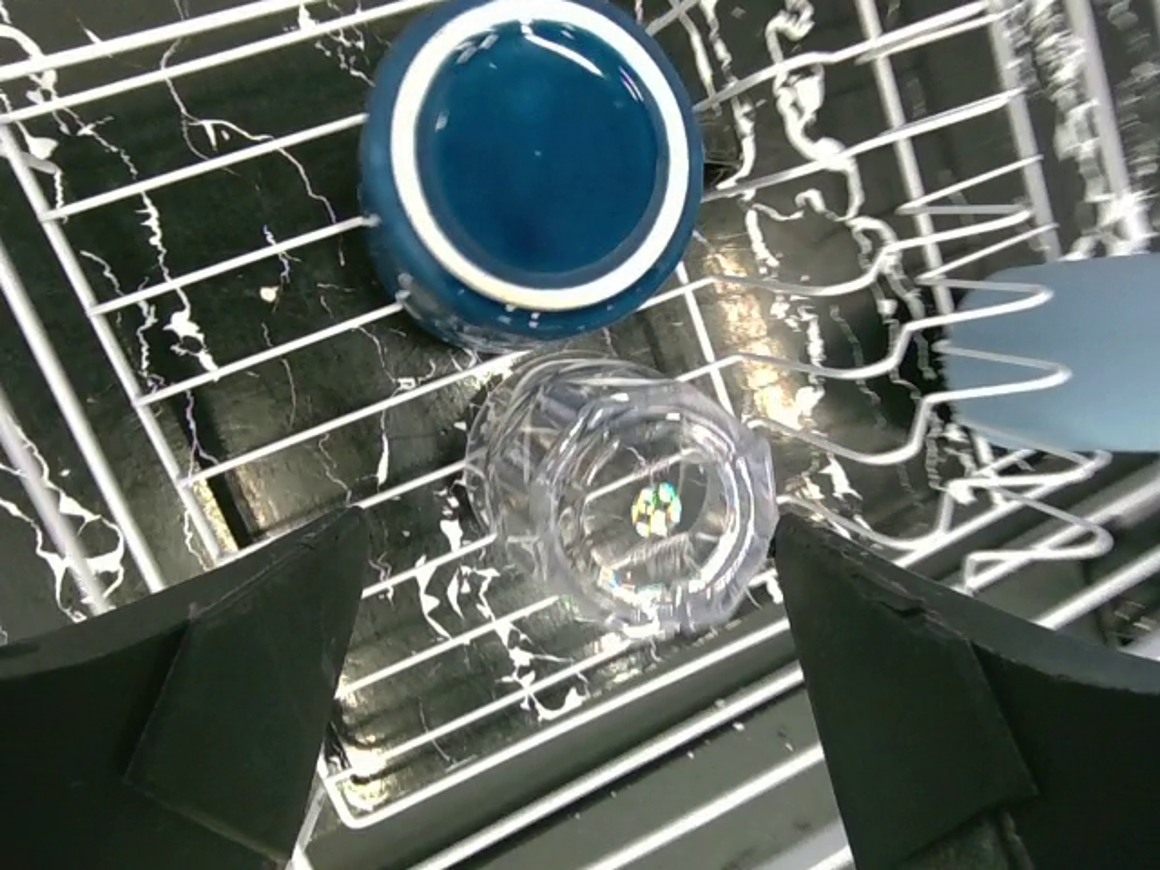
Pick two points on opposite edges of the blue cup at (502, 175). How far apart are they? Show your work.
True size ~ 8.0 cm
Opposite edges: (363, 175), (700, 175)
Size in the image = 700 - 363 = 337 px
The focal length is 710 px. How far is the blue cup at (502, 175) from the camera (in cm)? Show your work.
Distance from the camera = focal length * true size / size in the image = 710 * 8.0 / 337 = 16.9 cm
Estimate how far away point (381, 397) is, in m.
0.26
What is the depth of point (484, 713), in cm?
28.2
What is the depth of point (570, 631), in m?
0.29
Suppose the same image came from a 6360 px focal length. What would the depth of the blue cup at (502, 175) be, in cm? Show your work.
Distance from the camera = focal length * true size / size in the image = 6360 * 8.0 / 337 = 151.0 cm
